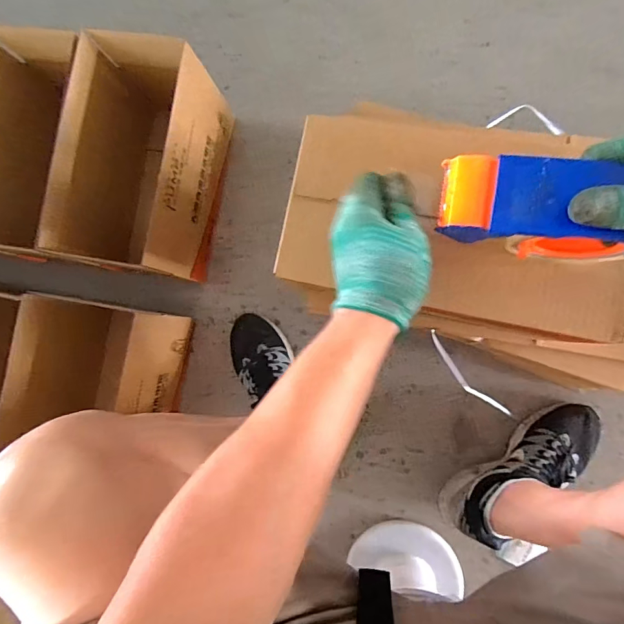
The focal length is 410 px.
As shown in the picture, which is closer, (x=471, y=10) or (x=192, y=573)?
(x=192, y=573)

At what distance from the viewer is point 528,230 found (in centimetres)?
30.2

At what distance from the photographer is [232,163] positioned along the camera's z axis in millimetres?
803

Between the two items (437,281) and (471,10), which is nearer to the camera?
(437,281)

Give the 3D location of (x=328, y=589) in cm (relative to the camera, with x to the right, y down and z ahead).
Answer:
(1.5, 24.9, 36.9)

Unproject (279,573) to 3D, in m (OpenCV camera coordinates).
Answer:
(-0.019, 0.155, 0.243)

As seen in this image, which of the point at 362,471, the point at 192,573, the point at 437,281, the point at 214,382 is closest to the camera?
the point at 192,573

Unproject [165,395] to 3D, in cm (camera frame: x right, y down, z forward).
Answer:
(-25.4, 14.4, 71.3)

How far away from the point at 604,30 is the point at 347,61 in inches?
17.96

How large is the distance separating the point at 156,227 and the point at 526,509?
0.654m

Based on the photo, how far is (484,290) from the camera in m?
0.403

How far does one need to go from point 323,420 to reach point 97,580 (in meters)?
0.186

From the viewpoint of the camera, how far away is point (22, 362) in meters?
0.616

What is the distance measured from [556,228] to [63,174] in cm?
67.4

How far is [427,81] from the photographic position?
0.779m

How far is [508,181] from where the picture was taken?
0.999 ft

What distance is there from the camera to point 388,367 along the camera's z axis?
29.11 inches

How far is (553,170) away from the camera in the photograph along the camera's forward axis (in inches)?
11.76

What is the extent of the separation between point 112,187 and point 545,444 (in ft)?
2.765

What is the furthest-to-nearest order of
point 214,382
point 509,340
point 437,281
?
point 214,382
point 509,340
point 437,281

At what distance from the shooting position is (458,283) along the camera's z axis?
0.404 m

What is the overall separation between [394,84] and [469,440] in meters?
0.666
